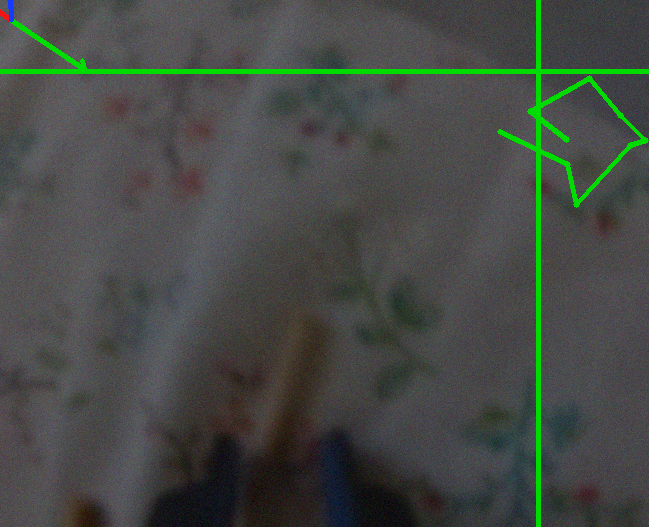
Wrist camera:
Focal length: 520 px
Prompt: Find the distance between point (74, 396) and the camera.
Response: 138 mm

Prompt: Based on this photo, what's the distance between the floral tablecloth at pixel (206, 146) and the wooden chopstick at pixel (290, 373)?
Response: 72 mm

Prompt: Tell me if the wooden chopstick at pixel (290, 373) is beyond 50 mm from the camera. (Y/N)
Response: Y

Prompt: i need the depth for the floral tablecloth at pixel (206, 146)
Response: 149 mm

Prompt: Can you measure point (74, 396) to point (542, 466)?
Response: 130 mm

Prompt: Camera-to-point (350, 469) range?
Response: 100 mm

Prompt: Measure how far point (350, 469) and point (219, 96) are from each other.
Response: 114 mm

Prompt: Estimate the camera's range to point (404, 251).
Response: 127 mm

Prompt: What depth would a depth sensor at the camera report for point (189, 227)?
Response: 143 mm

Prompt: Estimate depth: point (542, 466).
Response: 107 mm

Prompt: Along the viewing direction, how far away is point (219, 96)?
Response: 152 mm

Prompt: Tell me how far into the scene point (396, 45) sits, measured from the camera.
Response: 144 mm

